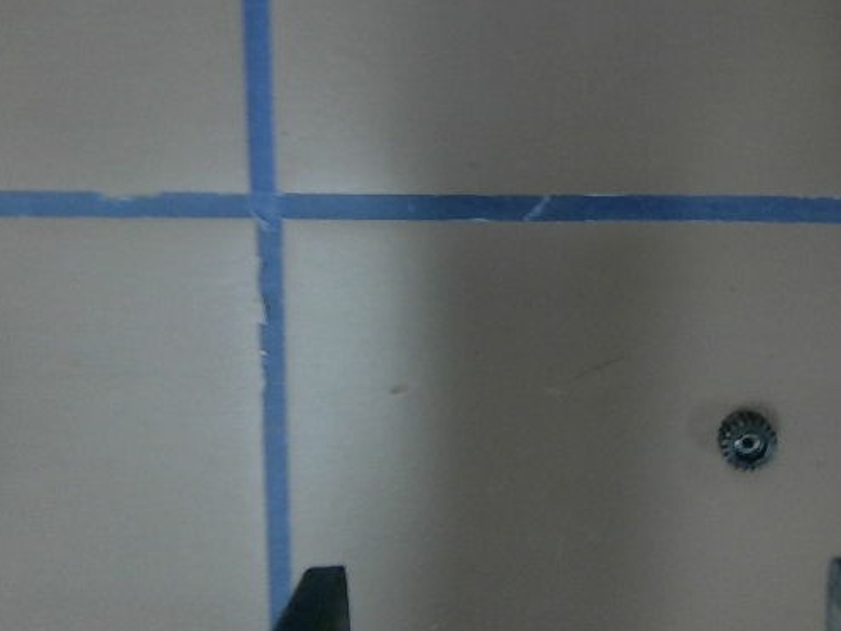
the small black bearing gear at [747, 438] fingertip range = 138 millimeters
